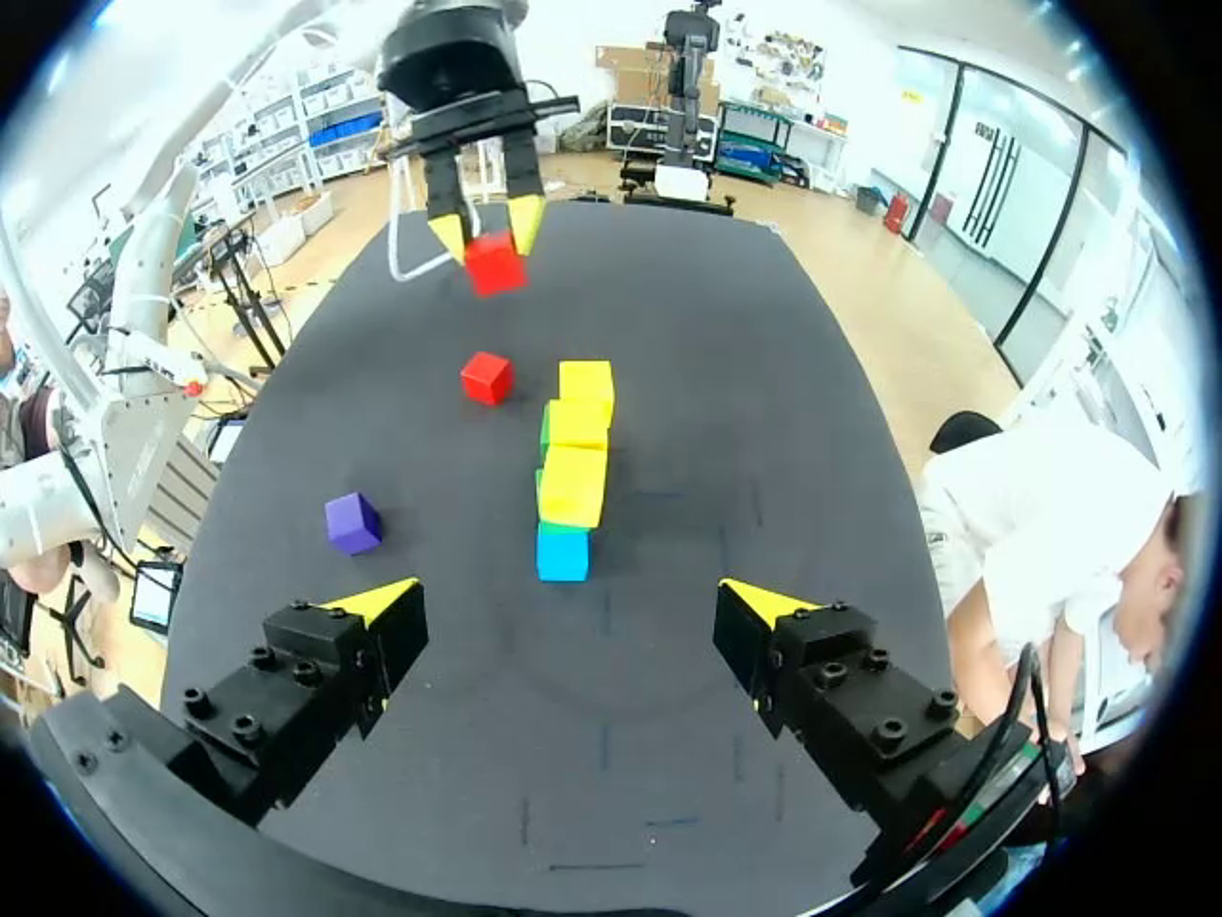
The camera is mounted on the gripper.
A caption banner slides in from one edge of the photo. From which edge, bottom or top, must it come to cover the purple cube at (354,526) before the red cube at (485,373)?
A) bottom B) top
A) bottom
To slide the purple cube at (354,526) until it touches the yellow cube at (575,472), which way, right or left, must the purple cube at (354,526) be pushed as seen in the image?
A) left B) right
B) right
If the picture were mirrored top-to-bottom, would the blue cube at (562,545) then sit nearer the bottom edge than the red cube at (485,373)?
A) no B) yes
A) no
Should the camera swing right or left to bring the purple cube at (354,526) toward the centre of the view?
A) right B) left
B) left
